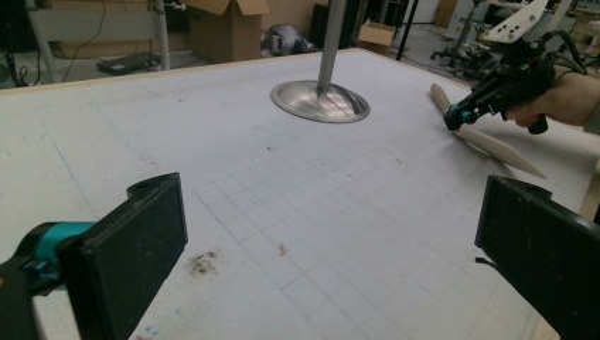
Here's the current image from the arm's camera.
**Question:** Tell me how far into the scene point [374, 264] sits, measured from the camera. Measure in centimeters. No need to be exact.
**Answer:** 23

**Question:** Give me the range from the camera to point [423, 37]. Measure in centimeters. No need to be exact.
**Answer:** 388

**Question:** How much distance lies between point [423, 37] and point [464, 20], point to point? Measure in centimeters. No need to be exact.
**Answer:** 61

**Question:** Give the range difference of point [464, 20] relative to point [300, 302]. Measure in centimeters. No need to be exact.
**Answer:** 313

**Question:** I want to know how far point [572, 282] is from the camera. Measure in centimeters. No need to be exact.
**Answer:** 6

**Question:** Estimate the distance between the camera and point [501, 162]. Measure in centimeters. No need to be exact.
**Answer:** 39

**Question:** Work out how far point [2, 169] is from the camera's viewpoint. Measure in centimeters. No need to be exact.
**Answer:** 25

**Question:** Calculate the distance from point [501, 162] to point [2, 169]. Measure in centimeters. No need to be exact.
**Answer:** 52

